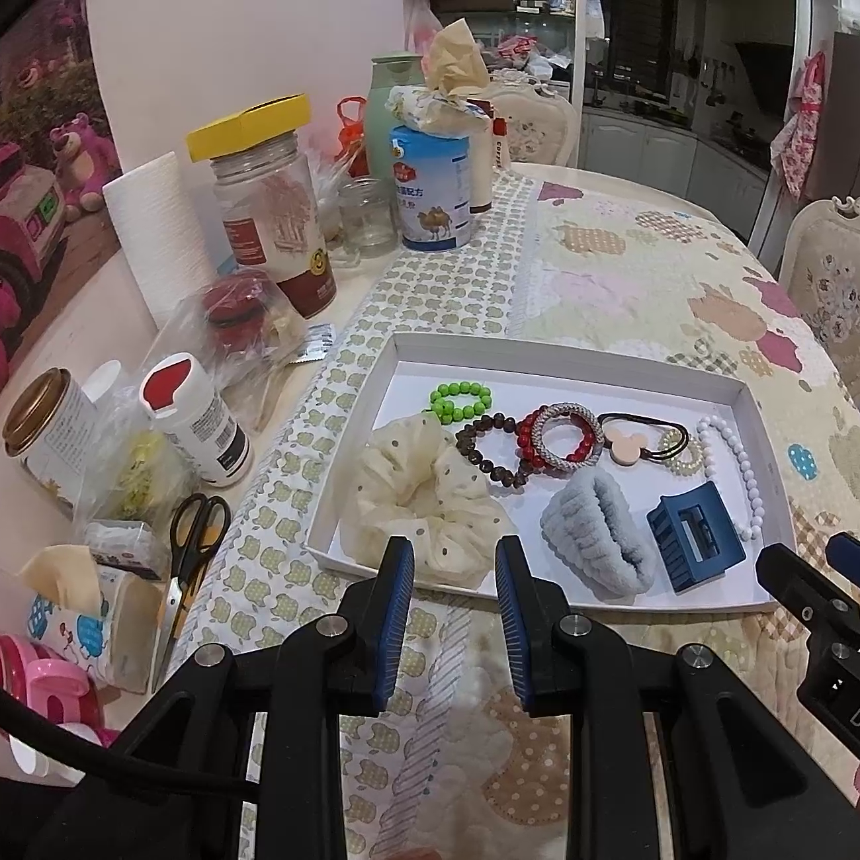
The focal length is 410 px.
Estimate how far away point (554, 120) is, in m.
1.073
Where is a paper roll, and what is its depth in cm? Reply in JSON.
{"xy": [159, 239], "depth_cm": 26.8}
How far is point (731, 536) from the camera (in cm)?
22.1
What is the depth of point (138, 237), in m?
0.255
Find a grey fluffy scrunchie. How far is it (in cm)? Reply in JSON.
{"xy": [602, 536], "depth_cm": 21.5}
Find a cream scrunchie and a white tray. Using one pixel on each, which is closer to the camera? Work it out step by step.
Cream scrunchie: pixel (420, 503), depth ≈ 25.1 cm
White tray: pixel (739, 413), depth ≈ 31.4 cm
Comparison: 25.1 < 31.4
Closer: cream scrunchie
